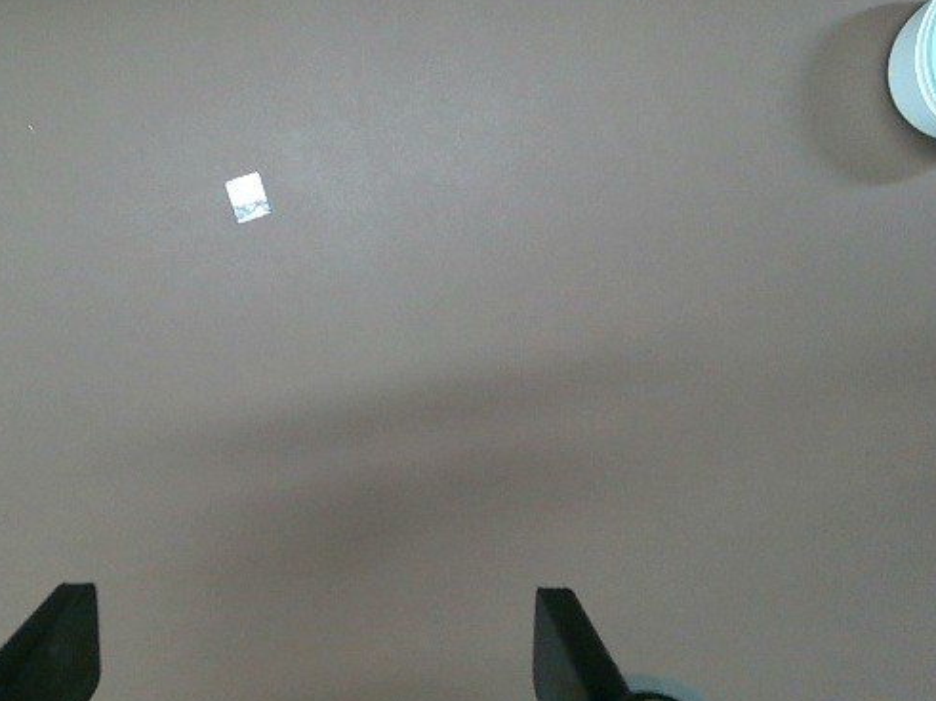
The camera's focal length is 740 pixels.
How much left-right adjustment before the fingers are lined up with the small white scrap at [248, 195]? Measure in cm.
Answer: Approximately 7.3 centimetres left.
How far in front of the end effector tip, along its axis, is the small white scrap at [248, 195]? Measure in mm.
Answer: Estimated 366 millimetres.
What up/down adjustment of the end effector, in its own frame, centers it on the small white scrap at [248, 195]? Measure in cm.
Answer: Move 12.0 centimetres up.
